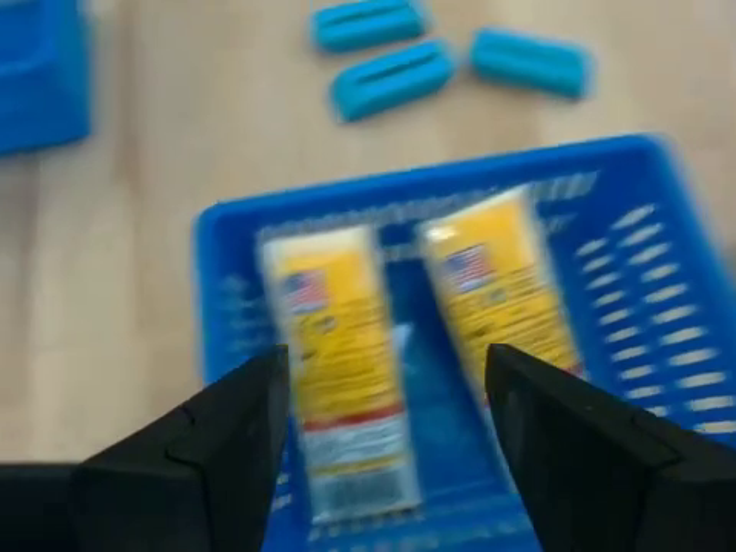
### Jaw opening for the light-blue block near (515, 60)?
2.3 cm

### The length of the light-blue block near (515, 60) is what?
5.5 cm

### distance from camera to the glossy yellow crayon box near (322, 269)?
15.6 cm

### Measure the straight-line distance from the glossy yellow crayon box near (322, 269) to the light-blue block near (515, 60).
14.8 cm

